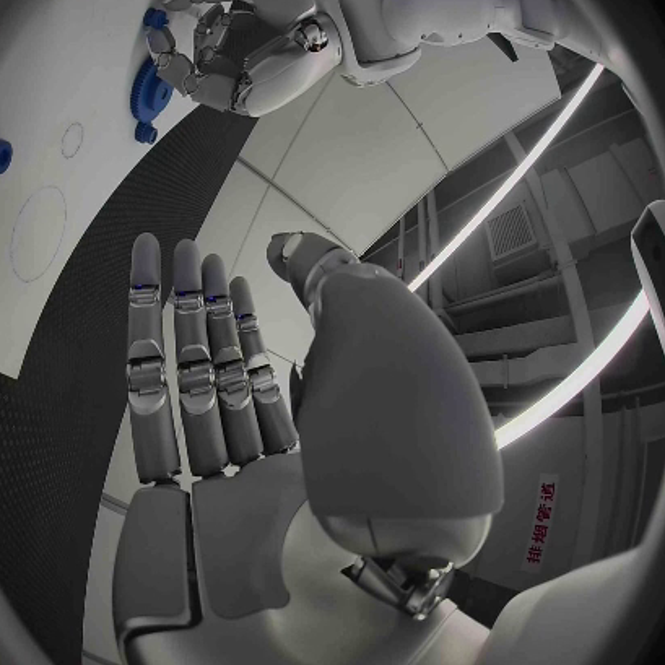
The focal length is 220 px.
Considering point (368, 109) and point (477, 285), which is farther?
point (477, 285)

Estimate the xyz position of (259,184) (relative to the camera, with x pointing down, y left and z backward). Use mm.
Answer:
(-705, 417, -1123)

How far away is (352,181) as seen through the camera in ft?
4.223

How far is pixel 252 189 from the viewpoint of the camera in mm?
1120

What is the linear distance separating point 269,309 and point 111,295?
4.041 ft

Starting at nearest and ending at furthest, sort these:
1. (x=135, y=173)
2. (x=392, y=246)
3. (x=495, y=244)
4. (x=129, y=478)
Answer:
(x=135, y=173) → (x=129, y=478) → (x=495, y=244) → (x=392, y=246)

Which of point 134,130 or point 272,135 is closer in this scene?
point 134,130

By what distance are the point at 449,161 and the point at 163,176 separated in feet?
5.340

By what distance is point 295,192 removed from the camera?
1.279 m

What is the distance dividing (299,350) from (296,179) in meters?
0.985

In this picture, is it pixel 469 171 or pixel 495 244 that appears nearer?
pixel 495 244

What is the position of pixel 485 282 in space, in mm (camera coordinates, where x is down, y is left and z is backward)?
(-556, -2212, -2714)

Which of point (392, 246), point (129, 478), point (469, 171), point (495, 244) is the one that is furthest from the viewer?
point (392, 246)

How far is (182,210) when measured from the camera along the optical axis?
47.7 cm

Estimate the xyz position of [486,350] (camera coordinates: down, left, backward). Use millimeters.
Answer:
(157, -1647, -2021)

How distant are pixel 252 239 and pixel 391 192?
37.88 inches

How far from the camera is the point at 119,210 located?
0.568 ft

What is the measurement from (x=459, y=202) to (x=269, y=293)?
3.408 m

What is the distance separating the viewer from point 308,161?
1.168 m

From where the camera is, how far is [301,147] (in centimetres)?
110.5

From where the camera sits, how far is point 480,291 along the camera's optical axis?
2757mm

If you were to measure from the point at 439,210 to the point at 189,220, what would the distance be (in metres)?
3.855

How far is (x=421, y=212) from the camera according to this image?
2.768 metres
